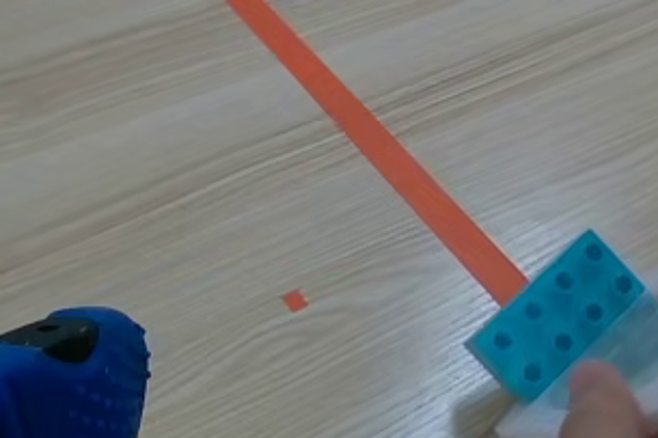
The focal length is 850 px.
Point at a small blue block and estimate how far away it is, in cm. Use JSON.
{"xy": [579, 294], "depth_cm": 32.3}
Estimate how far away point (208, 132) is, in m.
0.43
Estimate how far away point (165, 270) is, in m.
0.37
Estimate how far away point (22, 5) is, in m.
0.49
